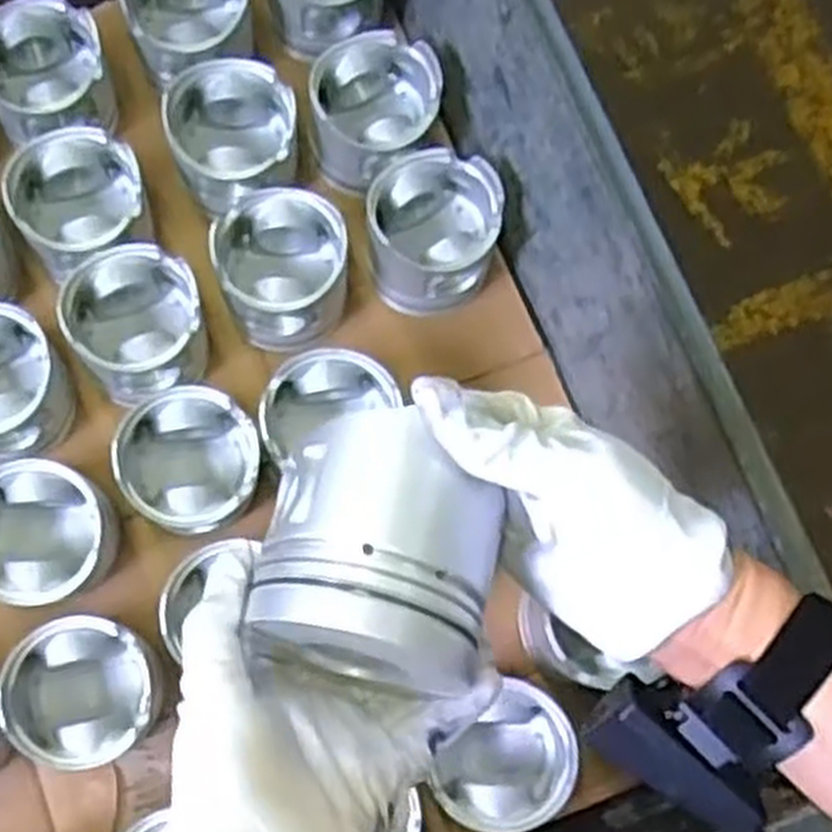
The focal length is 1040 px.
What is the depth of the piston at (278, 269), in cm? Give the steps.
Edges: (278, 187), (278, 352)
Actual span ≈ 12.0 cm
Apparent span = 352 - 187 = 165 px
Distance from the camera = focal length · actual span / apparent span = 1040 · 12.0 / 165 = 75.6 cm
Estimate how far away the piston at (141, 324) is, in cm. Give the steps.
Edges: (109, 248), (162, 391)
Actual span ≈ 10.9 cm
Apparent span = √((162 - 109)² + (391 - 248)²) = 153 px
Distance from the camera = focal length · actual span / apparent span = 1040 · 10.9 / 153 = 74.1 cm
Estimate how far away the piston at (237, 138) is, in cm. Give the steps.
Edges: (215, 59), (215, 218)
Actual span ≈ 11.8 cm
Apparent span = 218 - 59 = 159 px
Distance from the camera = focal length · actual span / apparent span = 1040 · 11.8 / 159 = 77.2 cm
